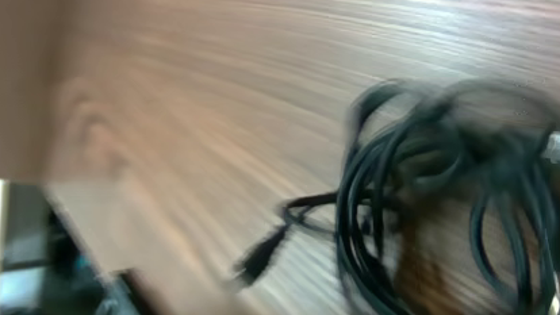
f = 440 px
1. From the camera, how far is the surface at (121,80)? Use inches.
22.2 inches
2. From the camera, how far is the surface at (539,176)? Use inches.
7.4 inches
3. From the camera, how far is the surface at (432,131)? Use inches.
8.7 inches
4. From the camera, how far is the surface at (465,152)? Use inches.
8.3 inches
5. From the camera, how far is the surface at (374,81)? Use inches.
10.6 inches
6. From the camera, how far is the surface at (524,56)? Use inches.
8.1 inches
